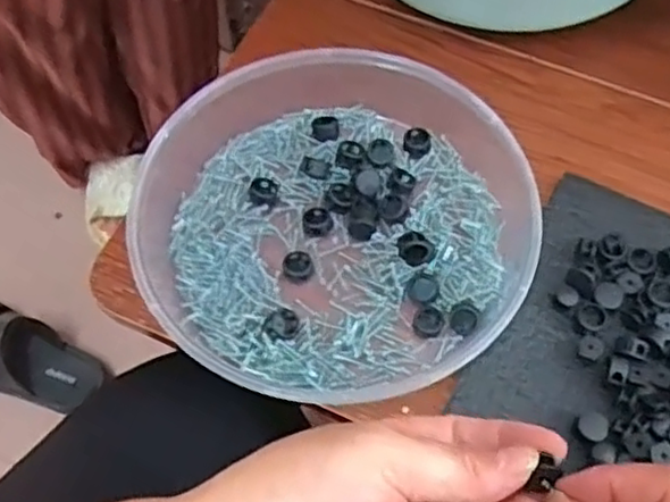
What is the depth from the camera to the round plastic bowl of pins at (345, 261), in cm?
45.3
